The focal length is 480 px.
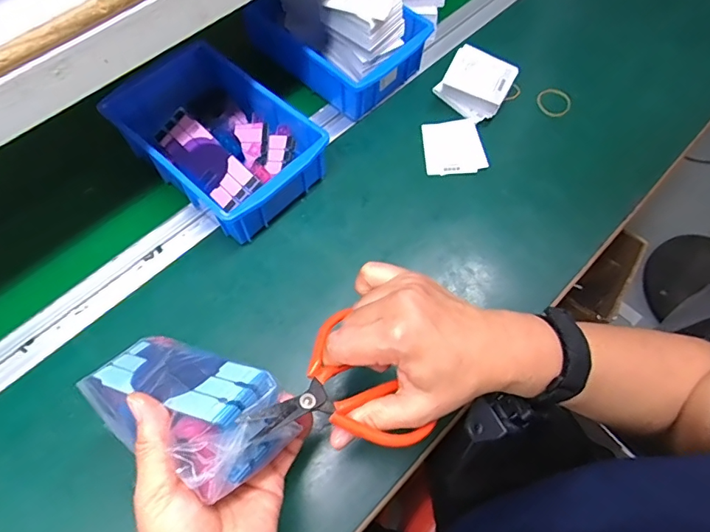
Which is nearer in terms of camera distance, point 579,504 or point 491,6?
point 579,504

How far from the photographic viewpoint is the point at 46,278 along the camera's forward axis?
1.666ft

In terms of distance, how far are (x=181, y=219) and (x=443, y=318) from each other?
32.2cm

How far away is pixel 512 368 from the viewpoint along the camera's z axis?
0.307 m

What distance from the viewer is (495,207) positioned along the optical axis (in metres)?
0.535

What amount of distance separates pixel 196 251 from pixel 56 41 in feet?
0.700

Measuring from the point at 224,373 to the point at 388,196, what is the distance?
0.292 meters

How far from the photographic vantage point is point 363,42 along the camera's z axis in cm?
49.6

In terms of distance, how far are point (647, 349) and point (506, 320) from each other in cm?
11.9

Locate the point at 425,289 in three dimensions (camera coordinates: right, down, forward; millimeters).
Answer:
(46, 15, 311)

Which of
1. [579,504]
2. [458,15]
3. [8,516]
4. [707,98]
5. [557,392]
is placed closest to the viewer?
[579,504]

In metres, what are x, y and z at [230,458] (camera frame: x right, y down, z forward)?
(-0.067, 0.104, 0.265)

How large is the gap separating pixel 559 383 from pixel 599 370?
4.8 cm

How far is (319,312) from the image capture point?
464mm

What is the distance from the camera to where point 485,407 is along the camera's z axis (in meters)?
0.343

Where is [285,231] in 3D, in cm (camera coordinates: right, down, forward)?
(-7.0, -3.5, 49.8)

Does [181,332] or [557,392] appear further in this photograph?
[181,332]

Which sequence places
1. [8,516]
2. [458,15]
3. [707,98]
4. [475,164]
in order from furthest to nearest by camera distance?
[458,15] → [707,98] → [475,164] → [8,516]

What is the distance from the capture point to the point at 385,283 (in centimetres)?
33.2

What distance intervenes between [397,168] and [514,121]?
161 millimetres

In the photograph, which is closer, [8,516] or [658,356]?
[658,356]

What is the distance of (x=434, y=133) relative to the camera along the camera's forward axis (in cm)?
54.6

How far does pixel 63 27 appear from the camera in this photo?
30.5 cm
